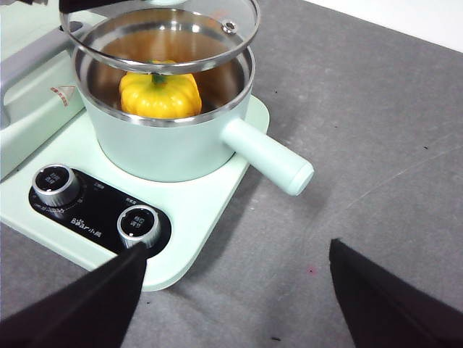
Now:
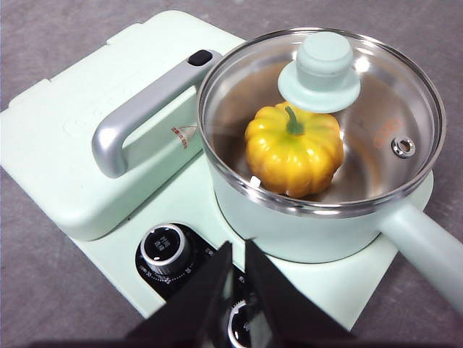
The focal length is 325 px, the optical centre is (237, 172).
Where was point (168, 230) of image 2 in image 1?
[56, 168]
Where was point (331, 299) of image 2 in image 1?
[200, 201]
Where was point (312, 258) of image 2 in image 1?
[183, 175]
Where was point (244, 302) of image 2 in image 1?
[130, 208]
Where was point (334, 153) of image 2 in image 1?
[191, 97]
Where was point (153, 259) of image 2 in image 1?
[45, 190]
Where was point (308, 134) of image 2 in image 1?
[169, 83]
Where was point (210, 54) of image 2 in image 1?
[81, 24]
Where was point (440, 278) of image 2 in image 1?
[260, 159]
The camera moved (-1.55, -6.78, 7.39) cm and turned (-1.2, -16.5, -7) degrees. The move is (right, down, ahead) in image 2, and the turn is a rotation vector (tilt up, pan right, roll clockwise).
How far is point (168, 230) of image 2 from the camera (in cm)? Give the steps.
Same point in image 1: (56, 168)
Lens distortion: small
Corrected for the turn = (56, 168) rotated by (1.2, 16.5, 7) degrees = (166, 148)
Parallax in y = 148 - 230 = -82 px
Pixels from centre = 148 - 172 = -24 px
Depth = (focal length × move down - pixels from centre × move ahead) / parallax = (325 × (-6.78) - (-24) × 7.39) / (-82) = (-2203.5 - (-177.36)) / (-82) = -2026.14 / (-82) = 24.7 cm
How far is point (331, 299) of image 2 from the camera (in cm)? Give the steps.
Same point in image 1: (200, 201)
Lens distortion: small
Corrected for the turn = (200, 201) rotated by (1.2, 16.5, 7) degrees = (291, 195)
Parallax in y = 195 - 299 = -104 px
Pixels from centre = 195 - 172 = 23 px
Depth = (focal length × move down - pixels from centre × move ahead) / parallax = (325 × (-6.78) - 23 × 7.39) / (-104) = (-2203.5 - 169.97) / (-104) = -2373.47 / (-104) = 22.8 cm
